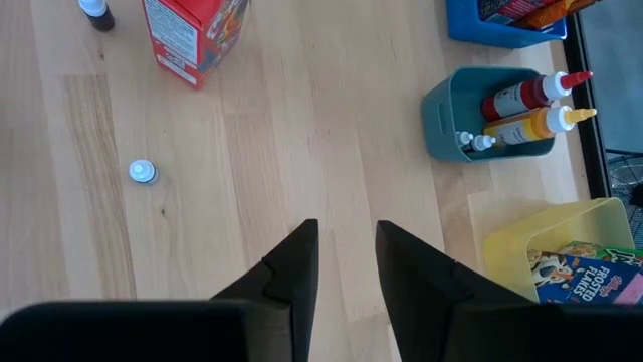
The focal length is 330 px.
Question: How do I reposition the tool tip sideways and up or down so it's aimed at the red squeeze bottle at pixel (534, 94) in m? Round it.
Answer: Right: 0.23 m; up: 0.02 m

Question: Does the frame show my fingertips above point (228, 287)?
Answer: Yes

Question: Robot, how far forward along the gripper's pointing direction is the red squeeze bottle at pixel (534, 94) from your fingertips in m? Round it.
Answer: 0.28 m

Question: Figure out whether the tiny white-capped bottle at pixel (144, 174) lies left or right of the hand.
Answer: Left

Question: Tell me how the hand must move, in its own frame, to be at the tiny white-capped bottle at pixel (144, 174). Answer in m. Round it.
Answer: Left: 0.15 m; down: 0.03 m; forward: 0.14 m

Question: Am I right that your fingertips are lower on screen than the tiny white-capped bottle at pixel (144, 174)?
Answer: Yes

